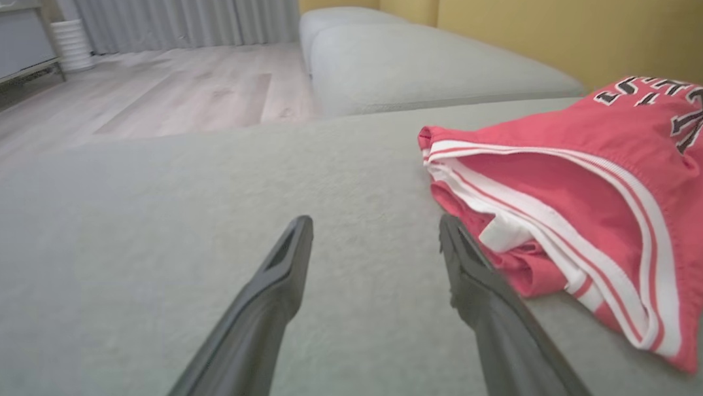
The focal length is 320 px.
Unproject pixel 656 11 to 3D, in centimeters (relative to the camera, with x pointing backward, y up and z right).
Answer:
(-54.2, 35.4, 57.6)

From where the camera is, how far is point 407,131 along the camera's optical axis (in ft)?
1.117

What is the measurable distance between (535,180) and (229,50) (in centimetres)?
327.6

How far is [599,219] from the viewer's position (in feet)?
0.565

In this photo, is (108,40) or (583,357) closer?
(583,357)

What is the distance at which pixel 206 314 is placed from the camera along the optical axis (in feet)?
0.564

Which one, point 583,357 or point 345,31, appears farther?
point 345,31

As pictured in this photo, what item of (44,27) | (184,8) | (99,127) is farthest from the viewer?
(184,8)

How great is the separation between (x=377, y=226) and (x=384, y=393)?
10.3 centimetres

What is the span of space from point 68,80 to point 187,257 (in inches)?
115.73

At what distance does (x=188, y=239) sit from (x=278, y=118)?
52.23 inches

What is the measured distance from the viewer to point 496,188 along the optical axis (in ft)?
0.677

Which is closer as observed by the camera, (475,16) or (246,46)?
(475,16)

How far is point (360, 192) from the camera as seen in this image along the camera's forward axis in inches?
9.77

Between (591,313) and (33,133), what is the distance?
2.034 m

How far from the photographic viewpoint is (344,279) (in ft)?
0.597

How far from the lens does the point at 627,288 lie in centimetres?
14.6

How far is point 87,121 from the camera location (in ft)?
5.060

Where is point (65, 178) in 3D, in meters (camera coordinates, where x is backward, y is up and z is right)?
(-0.314, 0.019, -0.272)

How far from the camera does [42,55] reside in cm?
208.0

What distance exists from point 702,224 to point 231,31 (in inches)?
145.08

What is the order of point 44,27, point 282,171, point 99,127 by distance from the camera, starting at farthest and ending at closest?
point 44,27 → point 99,127 → point 282,171

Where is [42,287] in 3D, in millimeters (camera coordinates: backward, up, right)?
(-195, -54, -184)
